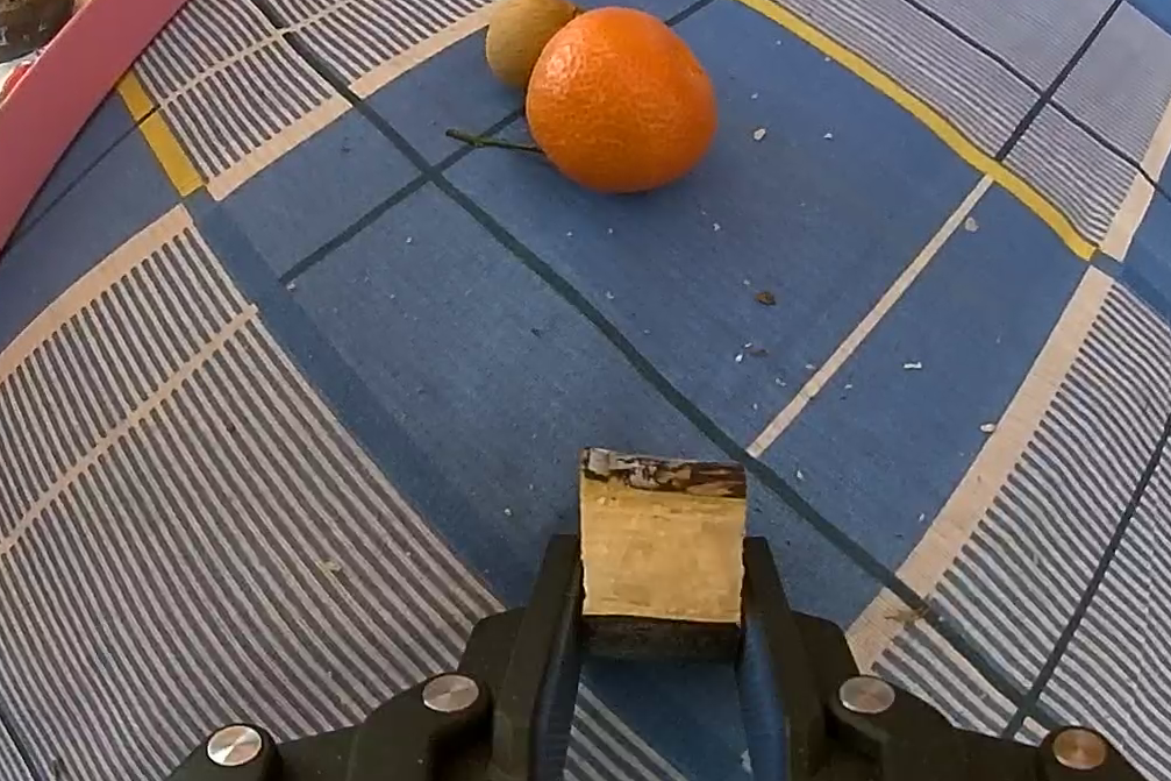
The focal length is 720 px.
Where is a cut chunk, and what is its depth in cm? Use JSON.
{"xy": [663, 545], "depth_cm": 10.0}
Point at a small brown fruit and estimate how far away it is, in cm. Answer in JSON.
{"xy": [527, 33], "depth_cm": 15.2}
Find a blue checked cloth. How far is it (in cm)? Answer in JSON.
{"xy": [905, 312], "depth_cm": 15.3}
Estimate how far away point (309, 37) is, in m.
0.174
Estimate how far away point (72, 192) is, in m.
0.143
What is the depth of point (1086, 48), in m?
0.206
